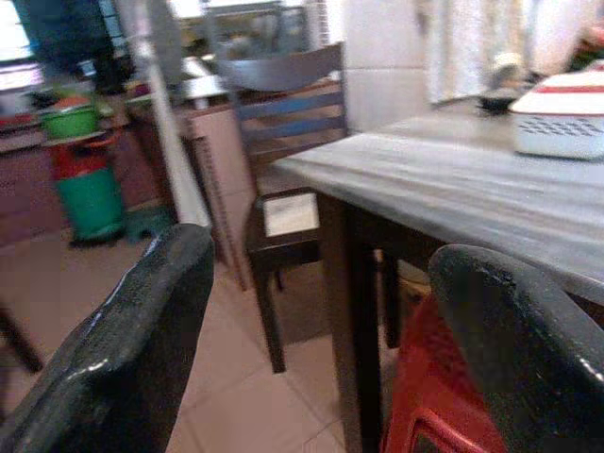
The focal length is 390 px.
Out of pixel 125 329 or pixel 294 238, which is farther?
pixel 294 238

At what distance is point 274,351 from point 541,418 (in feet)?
3.525

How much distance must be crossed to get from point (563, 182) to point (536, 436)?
1.264 feet

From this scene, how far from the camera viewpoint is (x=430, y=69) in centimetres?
100.5

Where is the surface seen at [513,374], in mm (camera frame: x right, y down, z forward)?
(39, 28, 71)

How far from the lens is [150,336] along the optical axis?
62 mm

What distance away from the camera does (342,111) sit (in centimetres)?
120.5

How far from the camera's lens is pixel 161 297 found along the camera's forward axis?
6.8cm

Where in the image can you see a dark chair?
[283, 142]

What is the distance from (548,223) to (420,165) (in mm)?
184

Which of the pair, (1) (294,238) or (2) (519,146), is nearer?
(2) (519,146)

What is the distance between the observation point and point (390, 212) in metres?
0.394

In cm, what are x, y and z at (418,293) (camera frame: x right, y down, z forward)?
(32.6, 19.6, 111.4)

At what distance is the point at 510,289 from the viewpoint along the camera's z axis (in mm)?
72

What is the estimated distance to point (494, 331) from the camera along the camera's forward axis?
7.6 cm

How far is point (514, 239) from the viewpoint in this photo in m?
0.303

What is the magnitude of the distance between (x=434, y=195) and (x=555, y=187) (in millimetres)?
113
